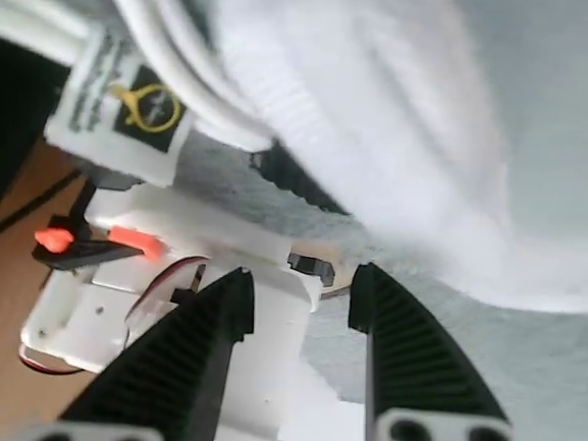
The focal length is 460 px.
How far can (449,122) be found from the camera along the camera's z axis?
9.5cm

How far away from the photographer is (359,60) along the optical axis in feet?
0.285

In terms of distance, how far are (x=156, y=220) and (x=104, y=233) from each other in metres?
0.036

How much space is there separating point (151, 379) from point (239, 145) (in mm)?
58

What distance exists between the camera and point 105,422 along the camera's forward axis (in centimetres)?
7.9

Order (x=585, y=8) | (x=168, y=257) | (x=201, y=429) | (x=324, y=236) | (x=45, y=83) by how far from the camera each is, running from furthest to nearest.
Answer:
1. (x=168, y=257)
2. (x=324, y=236)
3. (x=45, y=83)
4. (x=201, y=429)
5. (x=585, y=8)

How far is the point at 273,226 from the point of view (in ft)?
0.559

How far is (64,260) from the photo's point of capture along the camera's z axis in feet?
0.581

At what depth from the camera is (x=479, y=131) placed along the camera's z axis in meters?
0.096

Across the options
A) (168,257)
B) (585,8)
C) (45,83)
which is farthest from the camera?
(168,257)

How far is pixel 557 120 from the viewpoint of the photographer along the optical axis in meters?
0.090

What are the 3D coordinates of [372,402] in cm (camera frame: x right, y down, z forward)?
(1.5, 3.4, 8.7)

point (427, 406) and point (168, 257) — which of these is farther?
point (168, 257)

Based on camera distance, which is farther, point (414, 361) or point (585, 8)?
point (414, 361)

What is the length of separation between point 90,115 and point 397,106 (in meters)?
0.063

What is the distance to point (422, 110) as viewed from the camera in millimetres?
94

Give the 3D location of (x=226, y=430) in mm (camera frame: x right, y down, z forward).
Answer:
(-20, 63, 138)

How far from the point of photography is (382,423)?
0.078 m

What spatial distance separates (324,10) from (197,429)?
81 mm

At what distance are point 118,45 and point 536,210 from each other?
0.103 meters

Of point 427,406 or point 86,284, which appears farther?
point 86,284

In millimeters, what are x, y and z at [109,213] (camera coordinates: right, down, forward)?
(-72, -3, 179)

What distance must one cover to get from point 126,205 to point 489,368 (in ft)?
0.675
